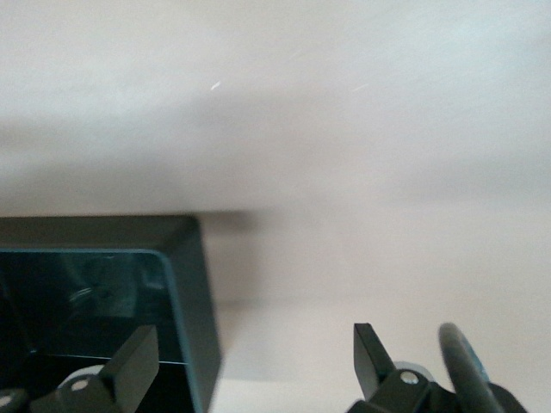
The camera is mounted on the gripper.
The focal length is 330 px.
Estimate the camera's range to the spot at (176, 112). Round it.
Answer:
About 34 cm.
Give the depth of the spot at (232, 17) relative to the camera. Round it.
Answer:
About 30 cm from the camera.
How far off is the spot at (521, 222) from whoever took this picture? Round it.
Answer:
Roughly 33 cm from the viewpoint.
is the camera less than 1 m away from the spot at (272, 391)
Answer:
yes
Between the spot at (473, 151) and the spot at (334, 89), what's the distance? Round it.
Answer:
15 cm
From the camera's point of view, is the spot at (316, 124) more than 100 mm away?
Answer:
yes
